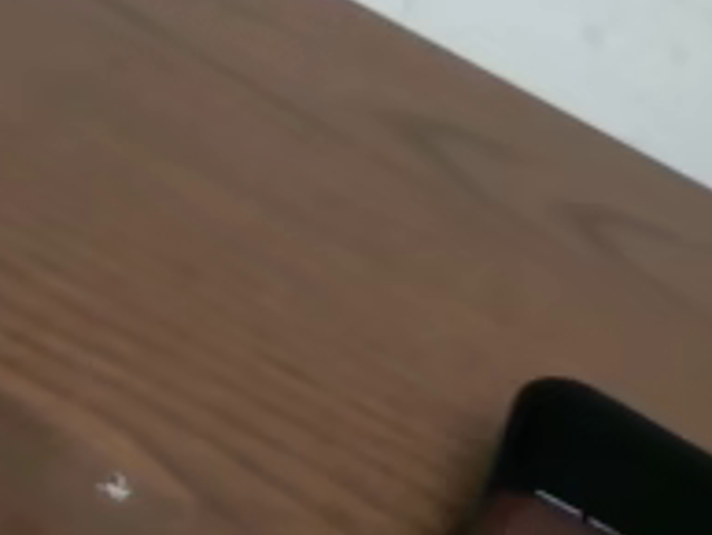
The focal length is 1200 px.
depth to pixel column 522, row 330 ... 437 millimeters
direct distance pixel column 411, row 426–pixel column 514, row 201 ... 166 millimeters
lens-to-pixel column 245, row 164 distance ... 451 millimeters
